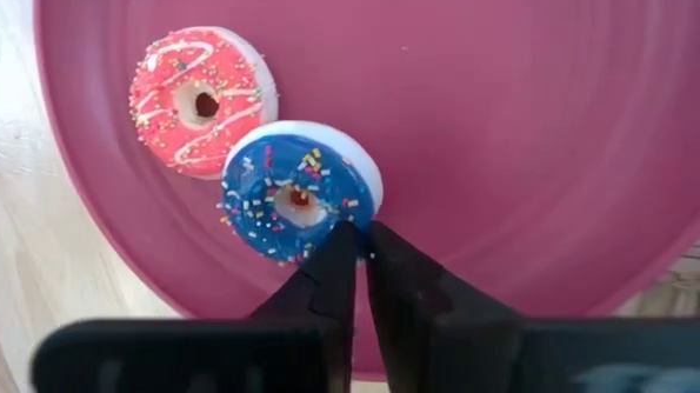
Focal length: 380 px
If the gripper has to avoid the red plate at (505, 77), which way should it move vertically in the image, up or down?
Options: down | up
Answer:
down
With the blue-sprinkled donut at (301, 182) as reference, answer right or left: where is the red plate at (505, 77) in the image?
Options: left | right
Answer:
right
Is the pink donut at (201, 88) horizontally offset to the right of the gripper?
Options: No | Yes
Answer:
No
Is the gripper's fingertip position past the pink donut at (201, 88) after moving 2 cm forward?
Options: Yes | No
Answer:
No
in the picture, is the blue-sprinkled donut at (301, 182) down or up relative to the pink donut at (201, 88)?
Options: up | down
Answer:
down
